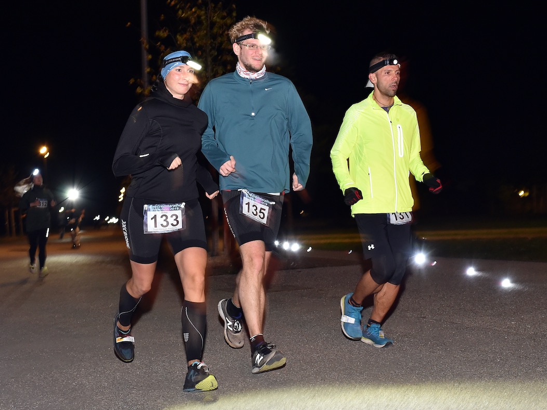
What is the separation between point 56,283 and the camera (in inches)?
498

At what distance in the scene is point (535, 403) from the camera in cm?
448

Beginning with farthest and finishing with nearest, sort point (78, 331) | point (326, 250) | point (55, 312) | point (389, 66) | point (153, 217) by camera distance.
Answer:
point (326, 250) → point (55, 312) → point (78, 331) → point (389, 66) → point (153, 217)

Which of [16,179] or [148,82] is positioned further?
[16,179]

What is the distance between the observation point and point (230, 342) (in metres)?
6.26

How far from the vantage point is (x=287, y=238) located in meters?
22.7

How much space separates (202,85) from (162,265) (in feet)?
12.1

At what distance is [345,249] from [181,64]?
46.8ft

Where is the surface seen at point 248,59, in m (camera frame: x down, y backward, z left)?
(-1.06, -5.69, 0.18)

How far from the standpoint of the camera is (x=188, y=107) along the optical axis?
17.6 feet

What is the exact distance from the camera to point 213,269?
14.0m

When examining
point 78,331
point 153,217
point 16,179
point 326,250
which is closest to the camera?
point 153,217

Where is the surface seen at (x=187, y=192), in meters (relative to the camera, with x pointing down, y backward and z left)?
(-0.08, -5.34, 0.59)

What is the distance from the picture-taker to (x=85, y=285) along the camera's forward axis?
1208 centimetres

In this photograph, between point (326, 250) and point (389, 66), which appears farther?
point (326, 250)

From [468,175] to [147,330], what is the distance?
53356 millimetres

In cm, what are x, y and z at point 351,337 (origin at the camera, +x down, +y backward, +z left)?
(111, -651, -65)

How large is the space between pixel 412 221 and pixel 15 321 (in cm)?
454

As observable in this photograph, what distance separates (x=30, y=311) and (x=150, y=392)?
4.65 metres

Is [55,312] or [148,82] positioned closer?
[55,312]

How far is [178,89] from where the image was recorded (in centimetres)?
533

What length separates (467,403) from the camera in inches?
178

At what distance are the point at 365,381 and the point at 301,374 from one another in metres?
0.50
